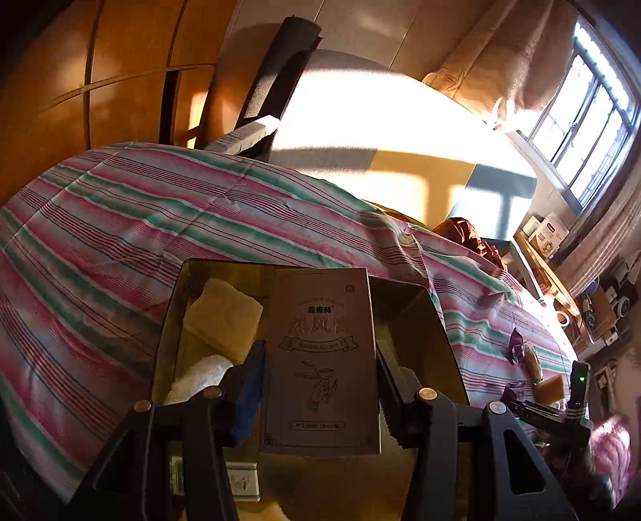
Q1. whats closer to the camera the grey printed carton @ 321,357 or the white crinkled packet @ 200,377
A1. the grey printed carton

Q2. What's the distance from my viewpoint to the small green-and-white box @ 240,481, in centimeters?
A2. 12.0 cm

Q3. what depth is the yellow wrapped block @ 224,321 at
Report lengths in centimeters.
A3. 20.0 cm

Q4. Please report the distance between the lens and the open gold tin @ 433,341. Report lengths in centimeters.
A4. 25.8 cm

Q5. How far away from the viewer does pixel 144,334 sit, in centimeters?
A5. 19.4 cm

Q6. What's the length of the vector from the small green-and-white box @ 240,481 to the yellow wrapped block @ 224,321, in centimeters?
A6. 13.2 cm

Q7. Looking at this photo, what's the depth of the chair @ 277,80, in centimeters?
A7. 72.3 cm

